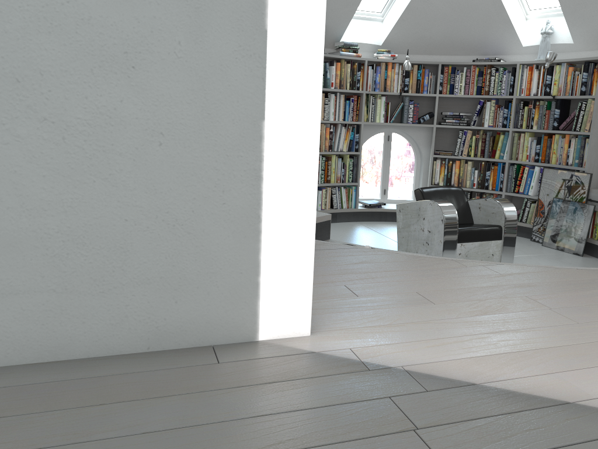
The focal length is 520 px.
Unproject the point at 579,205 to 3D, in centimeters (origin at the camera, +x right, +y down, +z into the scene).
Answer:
(298, -4, 550)

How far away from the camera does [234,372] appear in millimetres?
1318

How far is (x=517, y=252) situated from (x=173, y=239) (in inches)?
192

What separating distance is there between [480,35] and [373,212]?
252cm

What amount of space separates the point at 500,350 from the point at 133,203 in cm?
111

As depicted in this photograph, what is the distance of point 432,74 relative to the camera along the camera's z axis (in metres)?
6.75

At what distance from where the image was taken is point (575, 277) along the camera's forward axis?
89.2 inches

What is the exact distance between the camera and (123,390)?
1212mm

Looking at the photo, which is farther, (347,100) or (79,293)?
(347,100)

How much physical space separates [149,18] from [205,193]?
1.49ft

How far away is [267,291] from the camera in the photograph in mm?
1489

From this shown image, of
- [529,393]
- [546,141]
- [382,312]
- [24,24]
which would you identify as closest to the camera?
[24,24]

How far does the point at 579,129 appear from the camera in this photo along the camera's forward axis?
18.4 ft

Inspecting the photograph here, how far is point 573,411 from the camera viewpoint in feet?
3.94

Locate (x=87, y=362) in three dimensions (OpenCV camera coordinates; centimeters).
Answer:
(-55, 40, 134)

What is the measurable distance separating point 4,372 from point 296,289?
78 cm

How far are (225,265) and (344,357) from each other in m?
0.41

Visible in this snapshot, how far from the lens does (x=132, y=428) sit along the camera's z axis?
1.07 metres

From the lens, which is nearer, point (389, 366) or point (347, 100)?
point (389, 366)

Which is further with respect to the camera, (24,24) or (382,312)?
(382,312)

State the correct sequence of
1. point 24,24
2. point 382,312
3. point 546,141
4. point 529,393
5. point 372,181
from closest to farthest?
1. point 24,24
2. point 529,393
3. point 382,312
4. point 546,141
5. point 372,181

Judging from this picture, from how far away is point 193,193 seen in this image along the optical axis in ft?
4.49

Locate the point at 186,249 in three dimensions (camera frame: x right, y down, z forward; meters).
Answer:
(-0.30, 0.11, 1.39)
